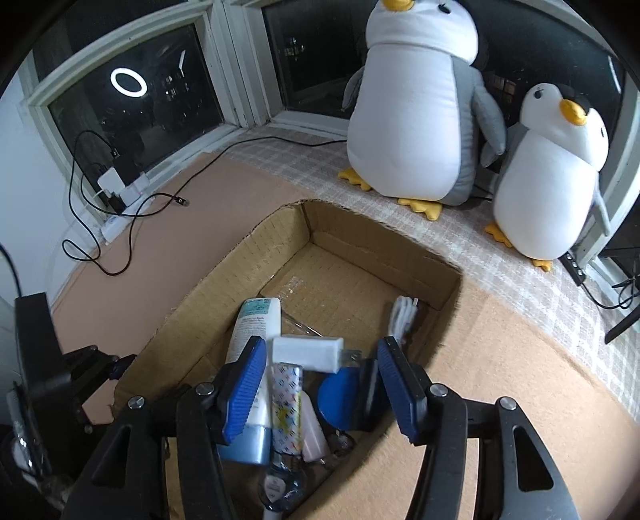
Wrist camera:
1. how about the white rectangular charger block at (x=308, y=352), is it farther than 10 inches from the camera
No.
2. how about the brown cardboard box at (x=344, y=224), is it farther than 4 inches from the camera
Yes.
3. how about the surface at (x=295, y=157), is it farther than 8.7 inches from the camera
Yes.
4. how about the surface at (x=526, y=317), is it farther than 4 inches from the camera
Yes.
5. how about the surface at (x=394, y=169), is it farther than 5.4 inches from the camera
Yes.
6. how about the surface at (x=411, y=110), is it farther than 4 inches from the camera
Yes.
